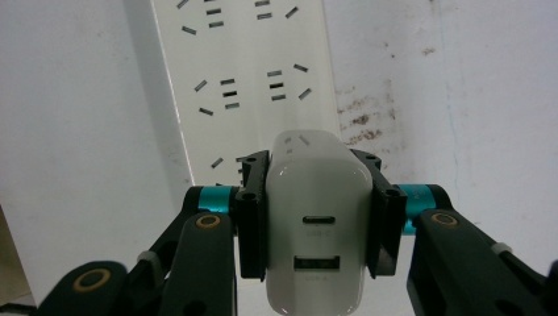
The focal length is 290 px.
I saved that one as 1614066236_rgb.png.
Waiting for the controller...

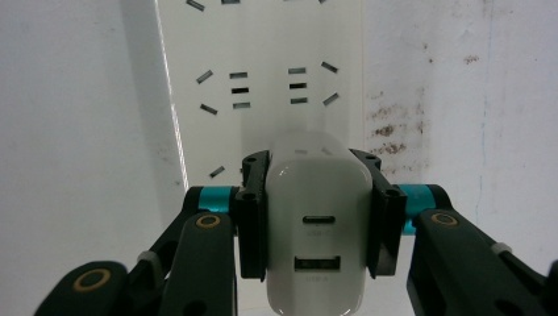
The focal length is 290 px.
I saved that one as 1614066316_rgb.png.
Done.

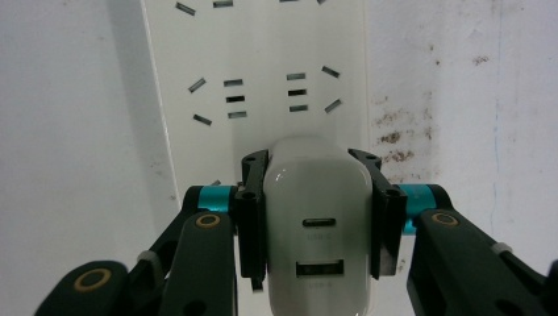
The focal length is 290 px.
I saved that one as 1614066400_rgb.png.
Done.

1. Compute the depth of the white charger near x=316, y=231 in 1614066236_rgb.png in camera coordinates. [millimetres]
81
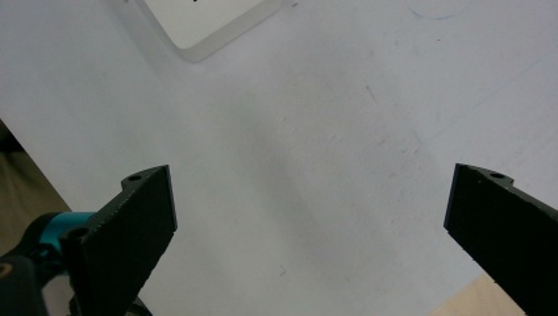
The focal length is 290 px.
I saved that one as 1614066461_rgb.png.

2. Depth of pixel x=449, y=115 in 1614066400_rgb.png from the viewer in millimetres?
151
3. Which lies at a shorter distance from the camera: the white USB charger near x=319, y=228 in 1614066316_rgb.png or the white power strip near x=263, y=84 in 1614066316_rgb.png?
white USB charger
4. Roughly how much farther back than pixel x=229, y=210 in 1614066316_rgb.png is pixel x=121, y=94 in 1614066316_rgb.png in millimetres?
62
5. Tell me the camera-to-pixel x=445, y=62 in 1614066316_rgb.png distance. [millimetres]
155
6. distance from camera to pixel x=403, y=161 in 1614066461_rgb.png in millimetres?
228
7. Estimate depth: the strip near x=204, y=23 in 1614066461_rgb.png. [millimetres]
184
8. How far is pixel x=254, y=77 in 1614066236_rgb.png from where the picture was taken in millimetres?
150
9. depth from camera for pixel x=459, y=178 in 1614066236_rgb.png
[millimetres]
195
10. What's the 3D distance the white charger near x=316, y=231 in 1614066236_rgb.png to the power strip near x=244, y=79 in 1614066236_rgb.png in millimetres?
97
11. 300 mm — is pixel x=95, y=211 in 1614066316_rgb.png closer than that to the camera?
Yes
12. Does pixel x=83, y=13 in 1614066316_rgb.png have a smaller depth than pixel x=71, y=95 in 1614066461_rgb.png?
Yes
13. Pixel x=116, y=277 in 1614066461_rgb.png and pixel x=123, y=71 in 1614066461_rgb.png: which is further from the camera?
pixel x=123, y=71 in 1614066461_rgb.png
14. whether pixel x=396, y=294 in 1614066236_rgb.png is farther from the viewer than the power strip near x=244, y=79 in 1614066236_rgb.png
Yes
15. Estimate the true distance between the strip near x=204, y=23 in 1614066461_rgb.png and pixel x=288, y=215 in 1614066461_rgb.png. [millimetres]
147
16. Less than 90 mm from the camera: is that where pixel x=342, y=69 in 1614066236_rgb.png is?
No
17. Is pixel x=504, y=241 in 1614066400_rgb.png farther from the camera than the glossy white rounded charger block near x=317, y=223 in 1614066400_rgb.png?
Yes
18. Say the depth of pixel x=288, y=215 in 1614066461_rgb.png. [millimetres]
221
